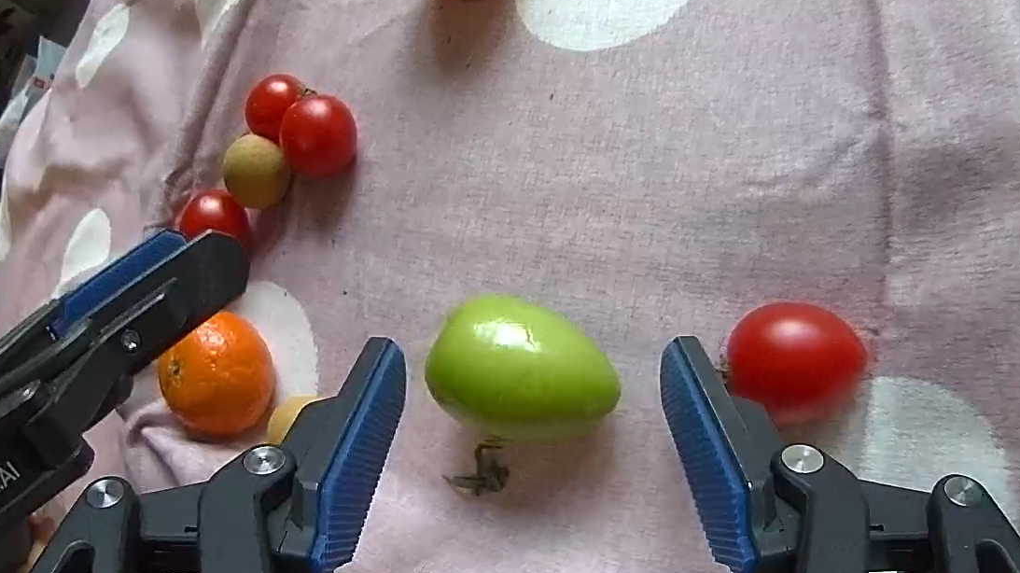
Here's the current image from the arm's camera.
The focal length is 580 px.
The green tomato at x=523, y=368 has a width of 1.6 inches.
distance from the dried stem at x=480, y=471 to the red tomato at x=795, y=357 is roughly 3.5 inches
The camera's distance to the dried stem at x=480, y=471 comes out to 5.7 inches.
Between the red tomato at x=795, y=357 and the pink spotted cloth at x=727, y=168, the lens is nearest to the red tomato.
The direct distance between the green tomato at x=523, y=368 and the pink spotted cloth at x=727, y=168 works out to 2.9 inches.
